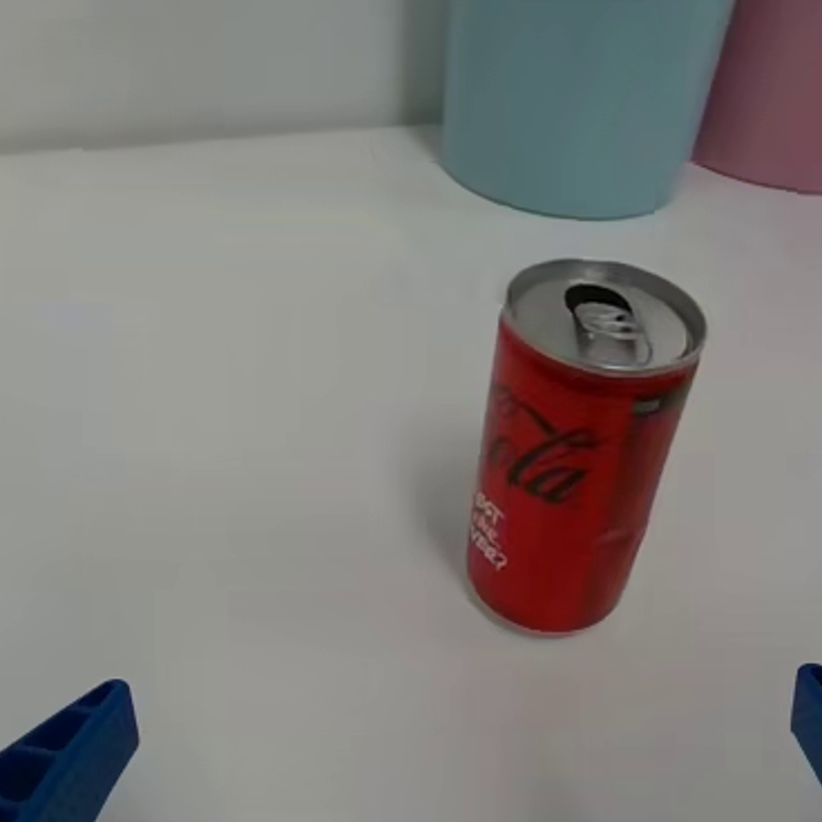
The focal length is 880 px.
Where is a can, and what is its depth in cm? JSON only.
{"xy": [584, 447], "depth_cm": 21.7}
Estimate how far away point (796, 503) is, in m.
0.32
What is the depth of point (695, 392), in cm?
37.3
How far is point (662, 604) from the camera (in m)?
0.28
